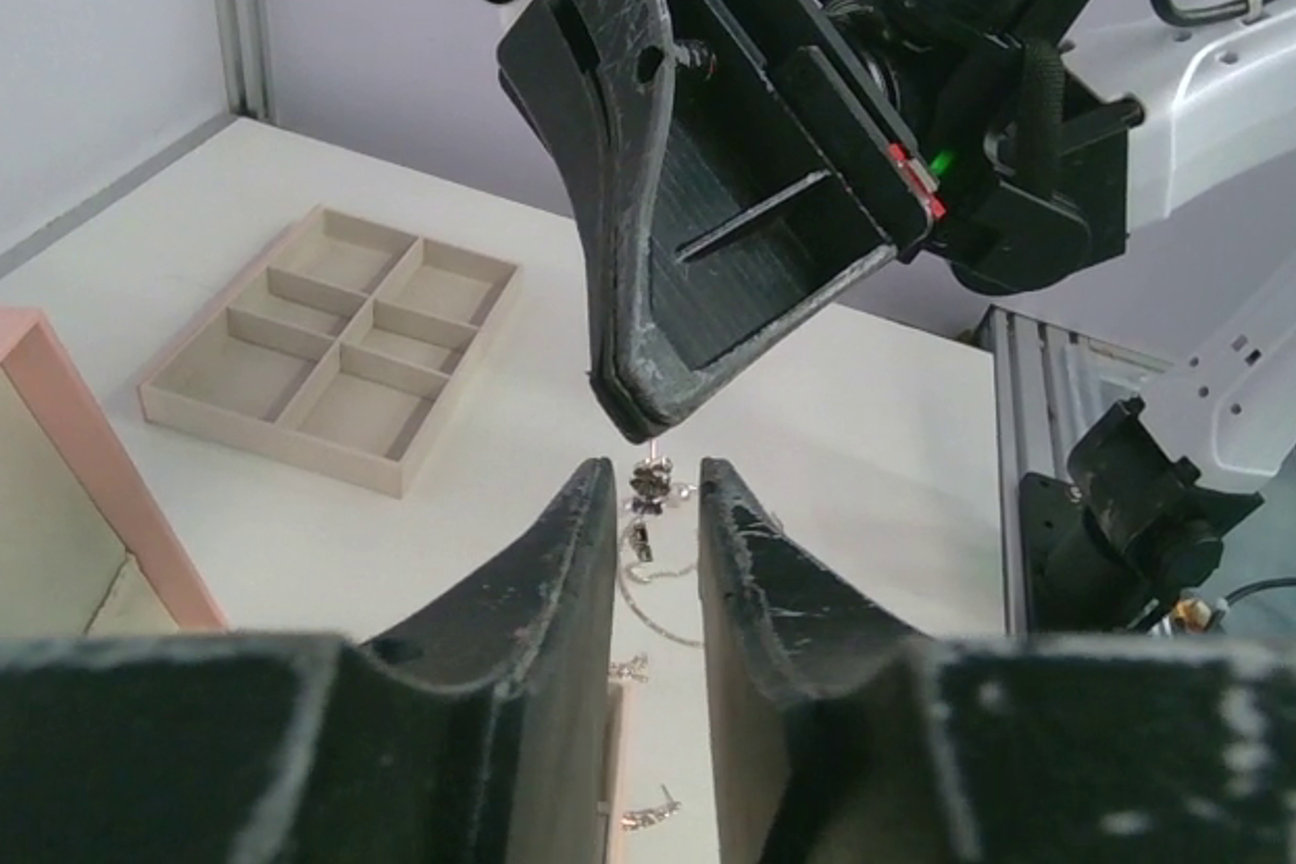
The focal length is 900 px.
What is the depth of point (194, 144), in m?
0.77
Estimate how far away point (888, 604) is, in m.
0.55
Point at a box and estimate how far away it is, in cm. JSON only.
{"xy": [326, 359], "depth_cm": 57.0}
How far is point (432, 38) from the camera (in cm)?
77.9
